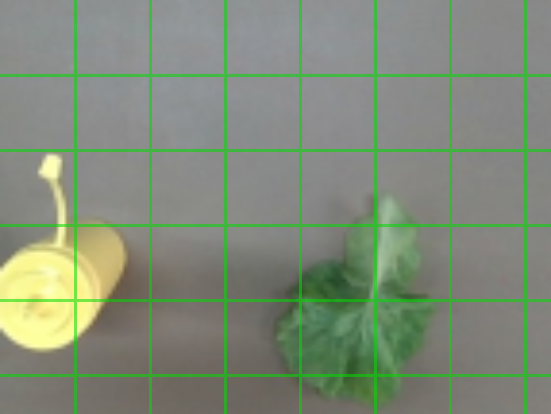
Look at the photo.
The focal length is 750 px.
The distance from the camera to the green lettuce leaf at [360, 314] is 60.3 cm.
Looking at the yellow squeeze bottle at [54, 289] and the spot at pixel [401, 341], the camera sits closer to the yellow squeeze bottle at [54, 289].
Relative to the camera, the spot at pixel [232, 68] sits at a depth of 59.5 cm.
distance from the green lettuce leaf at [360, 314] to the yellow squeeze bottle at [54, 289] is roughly 26.5 cm
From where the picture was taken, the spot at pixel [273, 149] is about 60.4 cm away.
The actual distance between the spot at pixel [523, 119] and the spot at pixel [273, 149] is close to 20.2 cm.
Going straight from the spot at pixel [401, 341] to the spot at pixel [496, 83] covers 22.0 cm.
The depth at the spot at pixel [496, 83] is 61.3 cm.
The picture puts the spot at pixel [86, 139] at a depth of 59.1 cm.
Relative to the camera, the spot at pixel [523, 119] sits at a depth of 61.8 cm.
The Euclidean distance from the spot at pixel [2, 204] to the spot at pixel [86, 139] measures 8.6 cm.
